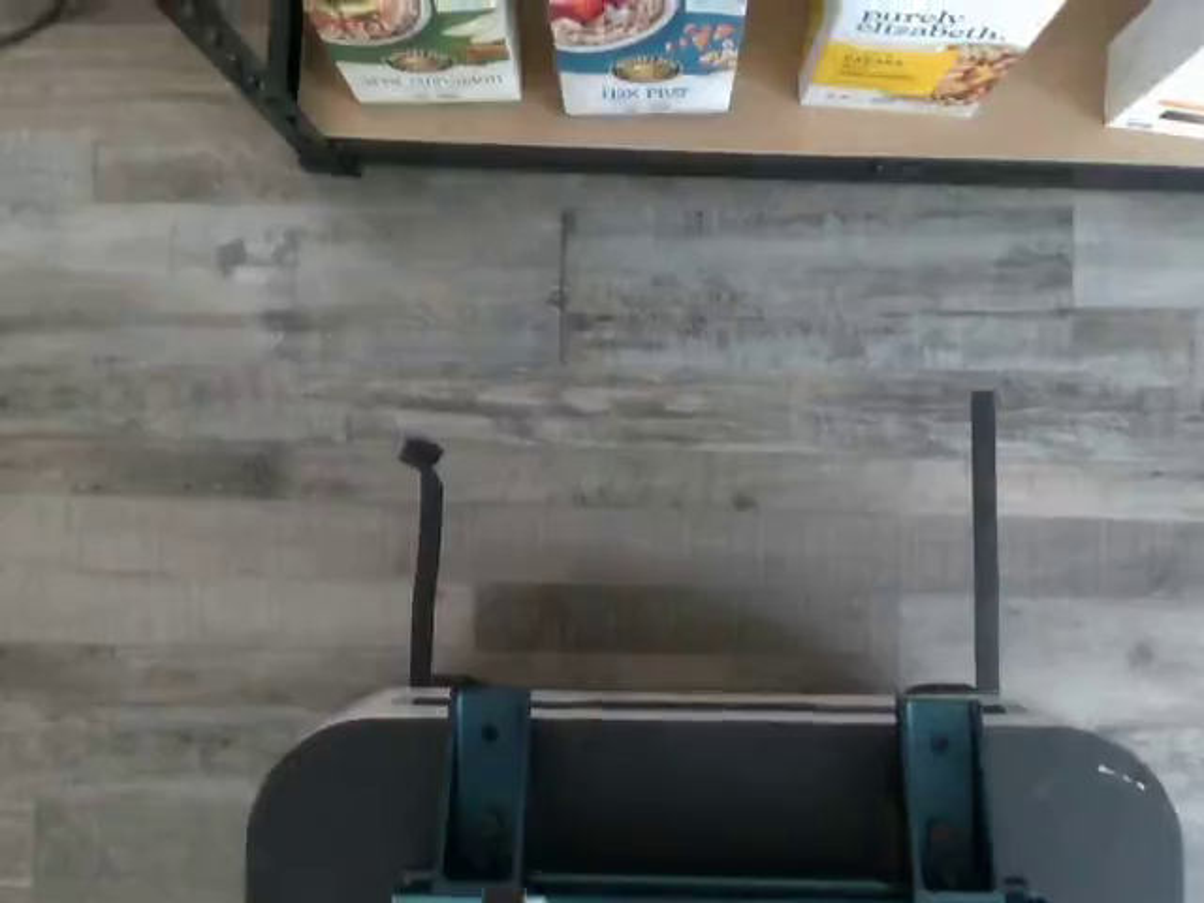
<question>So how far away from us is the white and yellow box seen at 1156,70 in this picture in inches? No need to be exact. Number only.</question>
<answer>31</answer>
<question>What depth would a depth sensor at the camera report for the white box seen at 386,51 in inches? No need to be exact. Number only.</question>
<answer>31</answer>
